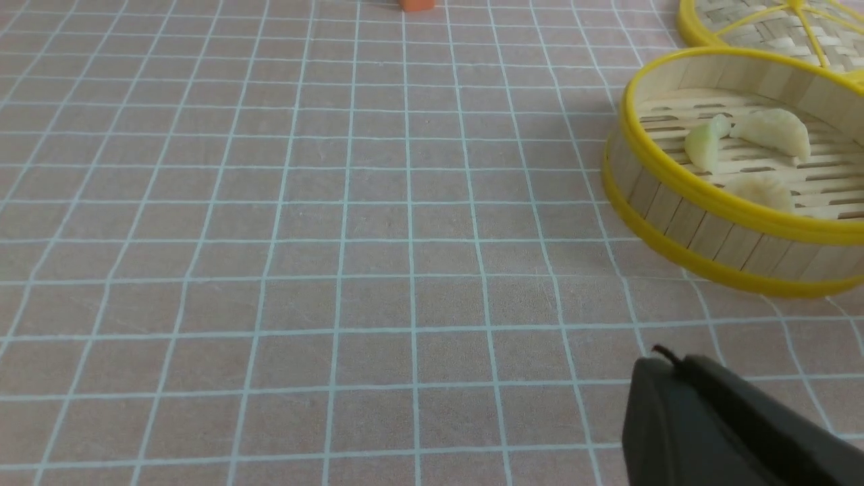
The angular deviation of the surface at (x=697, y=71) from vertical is 8 deg.
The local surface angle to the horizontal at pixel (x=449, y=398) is 0 deg.
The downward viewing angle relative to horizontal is 47 deg.
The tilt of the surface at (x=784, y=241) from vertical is 0 deg.
